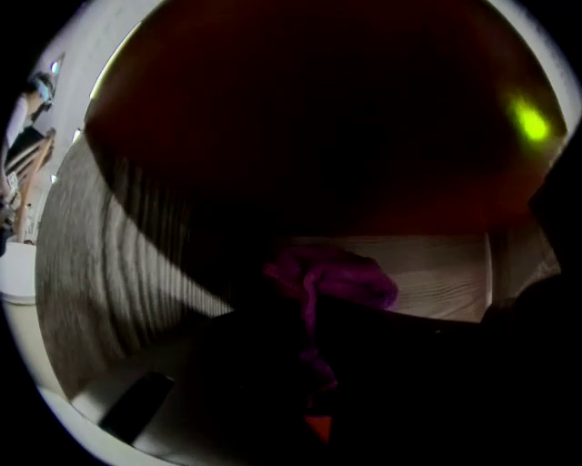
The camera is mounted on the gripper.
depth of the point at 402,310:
106 mm
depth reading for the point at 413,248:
118 mm
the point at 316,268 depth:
102 mm
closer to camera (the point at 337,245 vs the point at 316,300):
the point at 316,300
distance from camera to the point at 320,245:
126 mm
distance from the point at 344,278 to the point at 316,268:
23 mm
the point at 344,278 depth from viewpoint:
101 mm
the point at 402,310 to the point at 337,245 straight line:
97 mm
